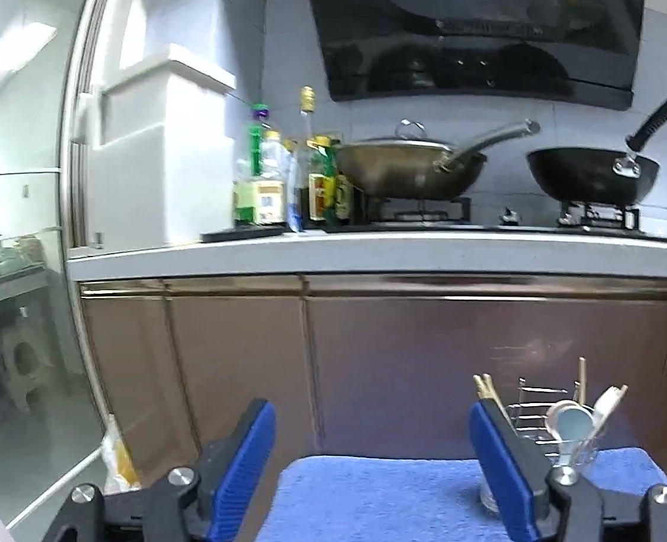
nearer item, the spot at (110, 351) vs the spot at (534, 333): spot at (534, 333)
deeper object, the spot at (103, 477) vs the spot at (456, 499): spot at (103, 477)
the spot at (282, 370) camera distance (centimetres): 52
